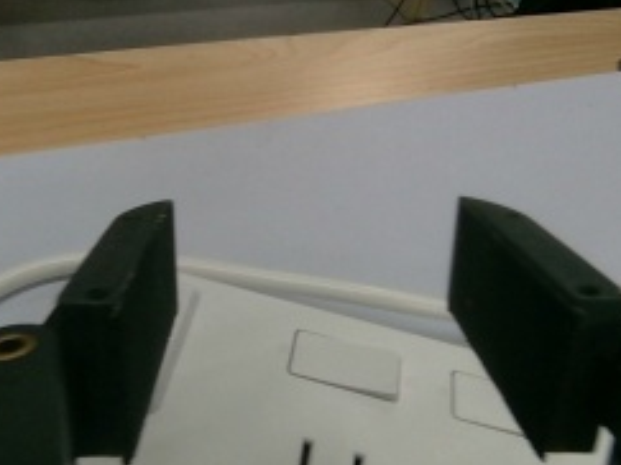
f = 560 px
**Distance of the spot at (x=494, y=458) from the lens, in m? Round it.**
approx. 0.14 m

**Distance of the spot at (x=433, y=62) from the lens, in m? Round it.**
approx. 0.35 m

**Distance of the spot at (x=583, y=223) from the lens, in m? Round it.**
approx. 0.25 m

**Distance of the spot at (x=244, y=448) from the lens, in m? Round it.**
approx. 0.13 m

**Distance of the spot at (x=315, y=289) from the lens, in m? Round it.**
approx. 0.18 m

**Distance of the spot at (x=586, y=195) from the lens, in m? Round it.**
approx. 0.26 m

